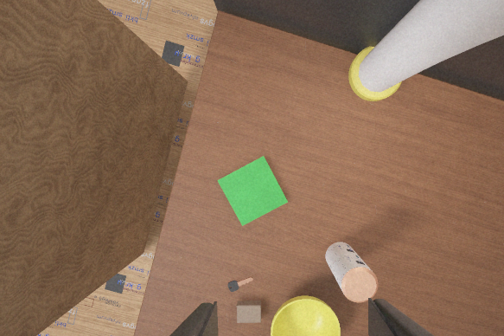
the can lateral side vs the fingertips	right
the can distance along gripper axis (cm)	29
